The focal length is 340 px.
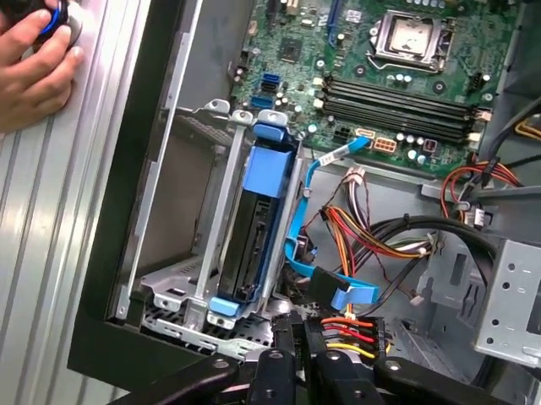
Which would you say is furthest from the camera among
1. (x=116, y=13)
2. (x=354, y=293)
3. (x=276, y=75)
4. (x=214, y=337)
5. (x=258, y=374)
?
(x=116, y=13)

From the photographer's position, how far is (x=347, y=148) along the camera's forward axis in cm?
27.7

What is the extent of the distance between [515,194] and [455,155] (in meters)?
0.094

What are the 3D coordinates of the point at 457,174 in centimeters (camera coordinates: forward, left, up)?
(29.0, -16.4, 2.8)

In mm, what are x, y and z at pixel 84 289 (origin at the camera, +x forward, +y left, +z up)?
(195, 109, -49)

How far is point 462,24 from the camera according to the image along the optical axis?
30.9cm

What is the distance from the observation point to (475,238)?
0.746 ft

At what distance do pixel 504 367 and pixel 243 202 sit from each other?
17.5 cm

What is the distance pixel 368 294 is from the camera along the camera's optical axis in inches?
6.19

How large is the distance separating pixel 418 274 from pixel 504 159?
5.36 inches

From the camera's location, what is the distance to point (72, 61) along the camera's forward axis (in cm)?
35.9

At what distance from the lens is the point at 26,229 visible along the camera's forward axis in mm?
400

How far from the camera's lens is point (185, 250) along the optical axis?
1.084ft

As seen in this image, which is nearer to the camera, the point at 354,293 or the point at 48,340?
the point at 354,293

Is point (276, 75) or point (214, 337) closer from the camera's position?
point (214, 337)

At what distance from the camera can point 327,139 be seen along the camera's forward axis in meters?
0.327

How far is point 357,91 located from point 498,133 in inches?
5.42

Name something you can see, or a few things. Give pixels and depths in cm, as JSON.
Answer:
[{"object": "disk", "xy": [253, 232], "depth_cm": 20.1}]
